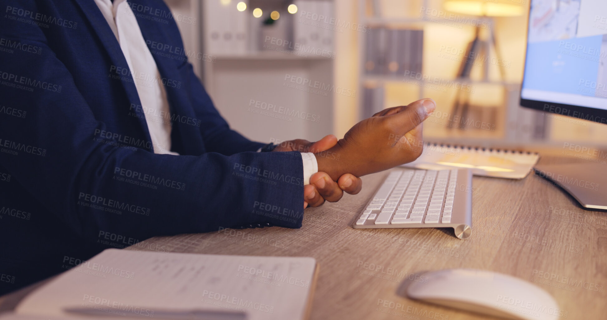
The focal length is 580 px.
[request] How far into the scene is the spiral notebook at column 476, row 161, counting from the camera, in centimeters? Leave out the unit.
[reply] 91
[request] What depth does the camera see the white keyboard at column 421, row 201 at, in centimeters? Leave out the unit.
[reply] 68
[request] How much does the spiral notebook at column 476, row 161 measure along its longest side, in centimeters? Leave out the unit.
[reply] 21
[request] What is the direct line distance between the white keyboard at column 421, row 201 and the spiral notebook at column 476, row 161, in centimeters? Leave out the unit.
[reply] 27
